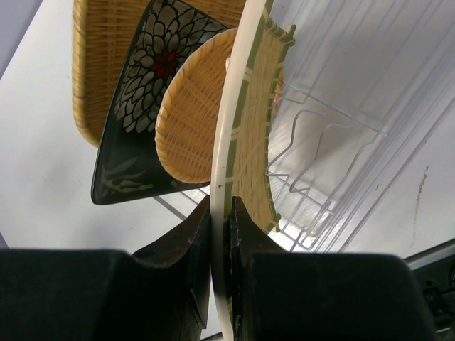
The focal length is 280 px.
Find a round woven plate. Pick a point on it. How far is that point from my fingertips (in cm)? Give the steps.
Where the fingertips would meet: at (223, 203), depth ~ 14.9 cm
Round woven plate: at (193, 121), depth ~ 27.3 cm
Forward = object depth - fingertip depth = 27.3 - 14.9 = 12.4 cm
Right of the fingertips ~ -3.4 cm
Down from the fingertips ~ -6.5 cm
Straight-line distance = sqrt(forward**2 + right**2 + down**2) = sqrt(12.4**2 + (-3.4)**2 + (-6.5)**2) = 14.4 cm
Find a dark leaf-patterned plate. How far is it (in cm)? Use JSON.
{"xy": [138, 106], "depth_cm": 25.0}
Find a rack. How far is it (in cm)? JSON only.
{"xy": [320, 136], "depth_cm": 35.7}
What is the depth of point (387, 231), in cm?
34.2
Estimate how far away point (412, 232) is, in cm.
33.1
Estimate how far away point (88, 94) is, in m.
0.250
